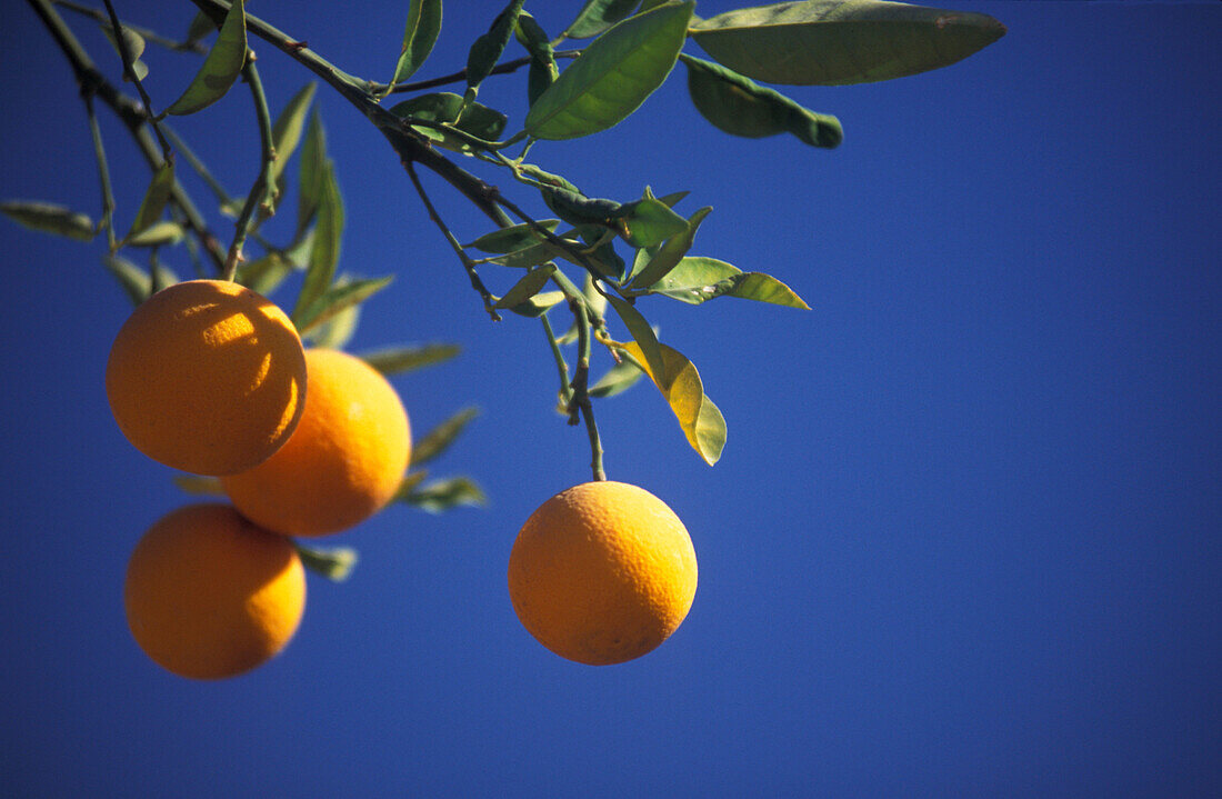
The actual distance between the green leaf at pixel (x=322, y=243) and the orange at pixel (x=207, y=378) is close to one hundred sixty millimetres.
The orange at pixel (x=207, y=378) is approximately sixty-eight millimetres in width.
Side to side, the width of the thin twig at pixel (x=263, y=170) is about four millimetres.
